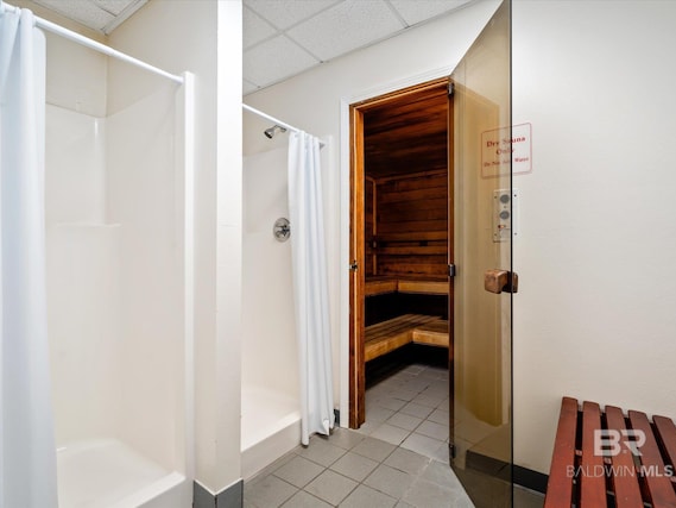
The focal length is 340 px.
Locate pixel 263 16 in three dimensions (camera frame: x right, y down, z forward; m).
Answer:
(-0.42, -1.33, 1.91)

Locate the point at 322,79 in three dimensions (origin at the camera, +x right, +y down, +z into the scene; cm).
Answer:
(-11, -124, 243)

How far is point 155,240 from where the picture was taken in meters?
1.70

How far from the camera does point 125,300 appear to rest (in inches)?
75.3

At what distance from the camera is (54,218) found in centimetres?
186

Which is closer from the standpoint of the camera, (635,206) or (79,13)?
(635,206)

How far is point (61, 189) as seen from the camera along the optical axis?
189cm

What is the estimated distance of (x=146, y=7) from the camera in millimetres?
1835

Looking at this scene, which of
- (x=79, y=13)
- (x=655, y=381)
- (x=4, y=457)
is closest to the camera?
(x=4, y=457)

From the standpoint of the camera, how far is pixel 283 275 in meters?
2.42

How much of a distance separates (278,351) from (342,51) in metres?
2.11

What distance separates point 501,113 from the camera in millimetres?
1392

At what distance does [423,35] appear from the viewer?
6.66 feet

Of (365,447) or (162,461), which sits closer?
(162,461)

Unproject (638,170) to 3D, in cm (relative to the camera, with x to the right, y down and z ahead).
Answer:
(126, -35, 146)

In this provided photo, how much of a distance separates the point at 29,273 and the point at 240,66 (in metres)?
1.18

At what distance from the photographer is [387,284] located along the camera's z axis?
390cm

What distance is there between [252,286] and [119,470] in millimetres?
1322

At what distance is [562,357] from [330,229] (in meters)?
1.48

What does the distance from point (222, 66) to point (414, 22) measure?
3.96ft

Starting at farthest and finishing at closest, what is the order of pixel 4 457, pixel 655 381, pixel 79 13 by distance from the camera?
pixel 79 13 → pixel 655 381 → pixel 4 457

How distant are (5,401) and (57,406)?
2.90ft

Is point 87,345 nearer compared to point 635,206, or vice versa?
point 635,206
